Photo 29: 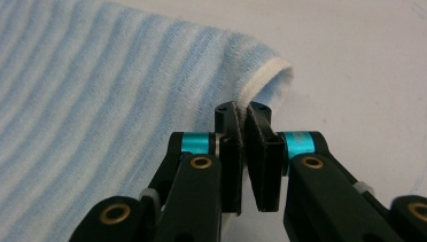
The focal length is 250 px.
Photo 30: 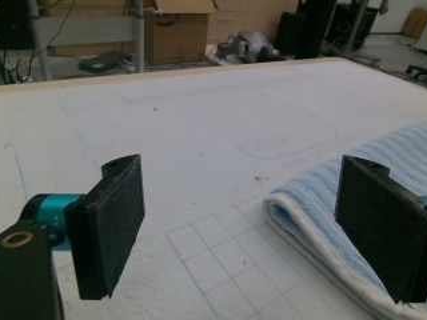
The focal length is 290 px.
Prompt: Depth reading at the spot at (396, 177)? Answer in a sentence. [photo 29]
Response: The distance from the camera to the spot at (396, 177) is 11.6 centimetres.

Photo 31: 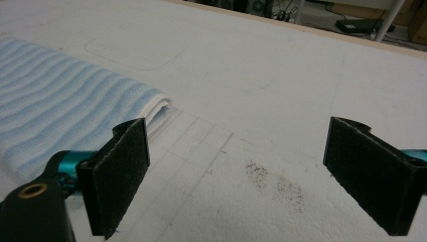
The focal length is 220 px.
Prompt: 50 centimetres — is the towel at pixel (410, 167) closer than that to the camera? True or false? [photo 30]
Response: True.

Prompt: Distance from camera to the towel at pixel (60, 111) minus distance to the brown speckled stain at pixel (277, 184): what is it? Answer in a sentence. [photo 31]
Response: How much farther the towel at pixel (60, 111) is than the brown speckled stain at pixel (277, 184) from the camera: 5.3 centimetres.

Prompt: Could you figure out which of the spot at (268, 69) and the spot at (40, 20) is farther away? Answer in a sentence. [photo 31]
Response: Given the spot at (268, 69) and the spot at (40, 20), the farther one from the lens is the spot at (40, 20).

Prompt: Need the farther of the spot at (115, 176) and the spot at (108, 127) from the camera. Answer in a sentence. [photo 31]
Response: From the camera's viewpoint, the farther of the spot at (115, 176) and the spot at (108, 127) is the spot at (108, 127).

